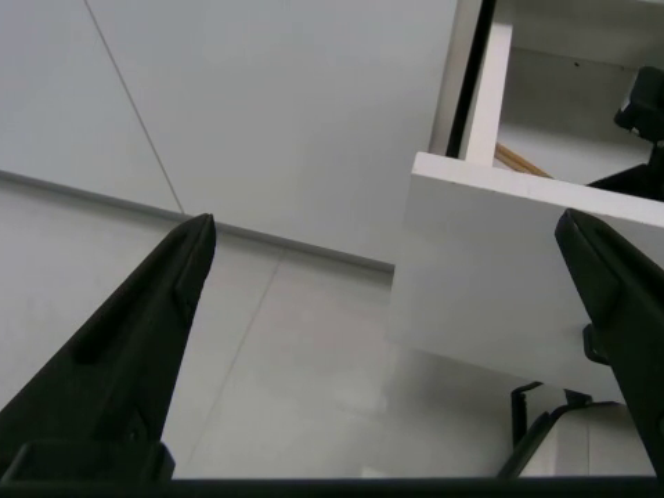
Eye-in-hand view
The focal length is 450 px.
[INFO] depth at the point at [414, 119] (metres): 0.45
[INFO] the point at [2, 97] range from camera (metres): 0.58
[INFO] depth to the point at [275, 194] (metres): 0.58
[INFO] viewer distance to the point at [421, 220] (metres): 0.23
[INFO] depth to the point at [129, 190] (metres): 0.65
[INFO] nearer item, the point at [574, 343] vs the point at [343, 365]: point at [574, 343]
